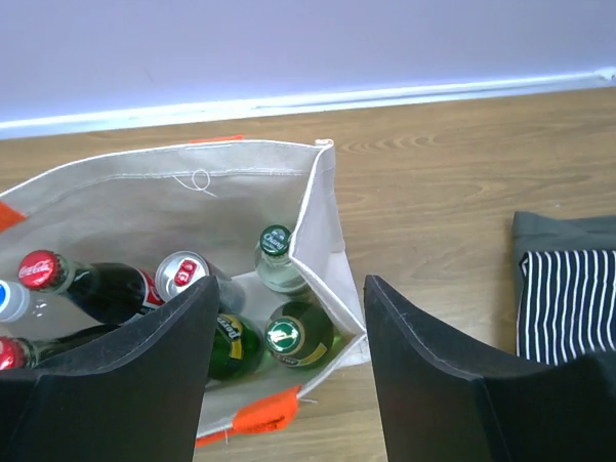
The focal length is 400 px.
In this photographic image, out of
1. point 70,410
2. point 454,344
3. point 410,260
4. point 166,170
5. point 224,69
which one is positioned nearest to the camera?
point 70,410

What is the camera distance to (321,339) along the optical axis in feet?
1.049

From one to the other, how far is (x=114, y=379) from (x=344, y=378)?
1.366ft

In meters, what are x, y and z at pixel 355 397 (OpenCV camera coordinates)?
(0.053, 0.186, 0.447)

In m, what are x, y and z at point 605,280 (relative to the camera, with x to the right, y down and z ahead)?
(0.307, 0.051, 0.412)

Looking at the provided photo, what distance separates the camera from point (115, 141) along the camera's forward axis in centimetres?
58.7

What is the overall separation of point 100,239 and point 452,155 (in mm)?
428

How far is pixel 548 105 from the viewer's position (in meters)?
0.541

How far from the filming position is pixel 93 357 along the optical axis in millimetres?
78

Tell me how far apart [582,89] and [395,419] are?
24.29 inches

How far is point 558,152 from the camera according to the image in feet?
1.700

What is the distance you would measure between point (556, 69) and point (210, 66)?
47.1cm

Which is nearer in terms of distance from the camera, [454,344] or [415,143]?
[454,344]

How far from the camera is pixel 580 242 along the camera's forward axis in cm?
43.4

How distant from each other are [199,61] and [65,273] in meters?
0.348

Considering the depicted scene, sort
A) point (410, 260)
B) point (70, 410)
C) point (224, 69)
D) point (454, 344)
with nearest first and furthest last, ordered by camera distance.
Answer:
point (70, 410), point (454, 344), point (410, 260), point (224, 69)

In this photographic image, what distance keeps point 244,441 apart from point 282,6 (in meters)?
0.484

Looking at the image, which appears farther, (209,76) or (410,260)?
(209,76)

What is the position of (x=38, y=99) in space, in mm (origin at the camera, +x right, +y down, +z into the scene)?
(-389, -189, 573)

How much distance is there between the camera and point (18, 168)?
0.588 meters

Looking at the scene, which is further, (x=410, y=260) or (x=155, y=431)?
(x=410, y=260)

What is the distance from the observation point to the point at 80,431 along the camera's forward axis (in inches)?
2.36

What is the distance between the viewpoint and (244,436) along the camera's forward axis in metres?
0.444
